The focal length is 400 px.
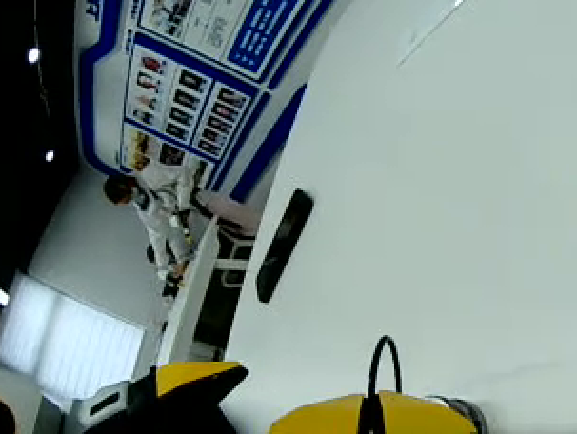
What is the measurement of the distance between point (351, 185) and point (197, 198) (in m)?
2.086

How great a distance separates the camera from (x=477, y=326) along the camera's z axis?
17.4cm

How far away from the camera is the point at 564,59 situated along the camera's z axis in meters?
0.174

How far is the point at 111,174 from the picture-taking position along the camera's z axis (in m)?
4.365

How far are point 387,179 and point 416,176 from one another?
0.150ft

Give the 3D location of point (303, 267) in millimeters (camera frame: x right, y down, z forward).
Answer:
(17, 57, 457)

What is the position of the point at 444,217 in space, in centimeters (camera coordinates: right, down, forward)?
(9.6, 0.1, 23.6)

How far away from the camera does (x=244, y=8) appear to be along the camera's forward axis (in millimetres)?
2300

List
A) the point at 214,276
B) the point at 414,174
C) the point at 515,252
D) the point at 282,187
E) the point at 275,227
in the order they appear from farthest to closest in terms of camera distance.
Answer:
the point at 214,276
the point at 282,187
the point at 275,227
the point at 414,174
the point at 515,252

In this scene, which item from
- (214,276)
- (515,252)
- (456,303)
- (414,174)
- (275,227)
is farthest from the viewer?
(214,276)

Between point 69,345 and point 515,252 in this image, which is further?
point 69,345

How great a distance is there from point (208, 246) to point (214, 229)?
0.109m

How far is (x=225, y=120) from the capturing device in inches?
126.55

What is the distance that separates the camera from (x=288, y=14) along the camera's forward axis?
7.447 ft

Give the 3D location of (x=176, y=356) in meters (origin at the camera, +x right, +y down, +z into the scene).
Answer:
(-0.573, 0.676, 1.851)

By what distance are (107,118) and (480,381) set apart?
3979 mm

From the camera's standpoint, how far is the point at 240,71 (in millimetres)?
2751

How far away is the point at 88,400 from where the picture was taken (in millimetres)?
203

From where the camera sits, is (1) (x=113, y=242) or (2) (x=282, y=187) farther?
(1) (x=113, y=242)

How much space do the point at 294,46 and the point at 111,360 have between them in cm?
333.1

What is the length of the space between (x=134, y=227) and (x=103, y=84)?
5.367 feet

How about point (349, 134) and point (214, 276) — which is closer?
point (349, 134)

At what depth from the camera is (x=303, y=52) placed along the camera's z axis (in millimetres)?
2493
